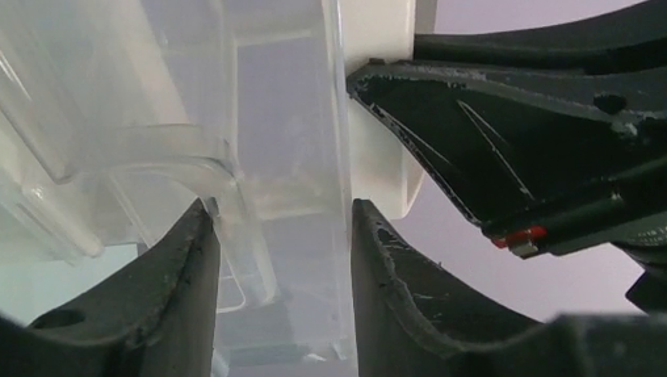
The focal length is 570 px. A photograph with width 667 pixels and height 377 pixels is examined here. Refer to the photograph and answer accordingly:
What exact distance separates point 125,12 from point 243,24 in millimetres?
34

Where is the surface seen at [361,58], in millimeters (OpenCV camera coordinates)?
(9, -44, 187)

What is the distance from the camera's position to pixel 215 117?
0.18 meters

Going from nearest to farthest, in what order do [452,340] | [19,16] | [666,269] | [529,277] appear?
1. [452,340]
2. [19,16]
3. [666,269]
4. [529,277]

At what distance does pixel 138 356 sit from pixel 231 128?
0.422ft

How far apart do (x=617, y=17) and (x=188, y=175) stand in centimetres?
15.7

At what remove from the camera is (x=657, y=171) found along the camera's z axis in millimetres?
183

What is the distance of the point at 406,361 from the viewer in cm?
8.1

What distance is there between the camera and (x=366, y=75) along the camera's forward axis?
0.605ft

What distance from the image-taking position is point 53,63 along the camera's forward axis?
0.17 meters

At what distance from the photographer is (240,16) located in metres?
0.16

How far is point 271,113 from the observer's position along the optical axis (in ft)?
0.59

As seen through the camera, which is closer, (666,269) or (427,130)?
(427,130)

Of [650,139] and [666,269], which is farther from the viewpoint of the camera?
[666,269]

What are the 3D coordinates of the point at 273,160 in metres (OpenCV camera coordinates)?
(-0.021, -0.010, 0.191)

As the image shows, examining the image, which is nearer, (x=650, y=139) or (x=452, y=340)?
(x=452, y=340)

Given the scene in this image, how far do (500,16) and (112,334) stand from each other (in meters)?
0.59

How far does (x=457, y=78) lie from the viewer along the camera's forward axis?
0.592 ft

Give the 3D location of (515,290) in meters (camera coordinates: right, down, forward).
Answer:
(0.188, 0.106, 0.608)

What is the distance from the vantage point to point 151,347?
6.6cm

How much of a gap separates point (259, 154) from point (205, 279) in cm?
9.3

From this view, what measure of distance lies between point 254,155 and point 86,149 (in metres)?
0.06

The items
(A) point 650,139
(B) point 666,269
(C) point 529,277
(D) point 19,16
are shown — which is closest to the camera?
(D) point 19,16
